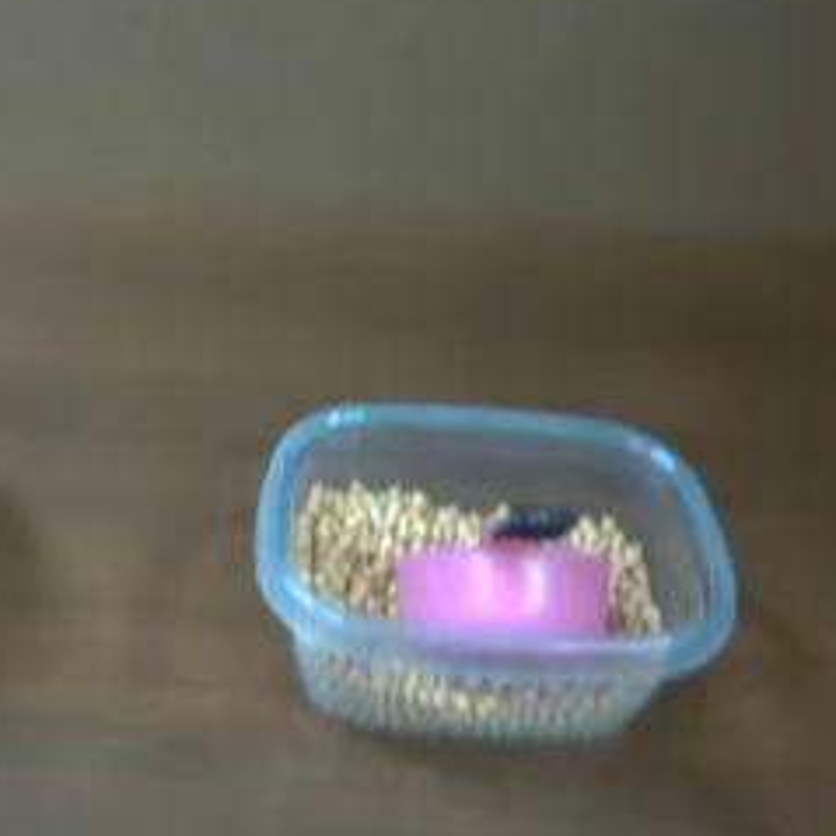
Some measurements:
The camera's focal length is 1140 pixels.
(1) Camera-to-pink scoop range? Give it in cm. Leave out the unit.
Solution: 35.9
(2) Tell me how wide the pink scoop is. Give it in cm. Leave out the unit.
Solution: 3.0
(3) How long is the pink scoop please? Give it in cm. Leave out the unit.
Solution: 6.7
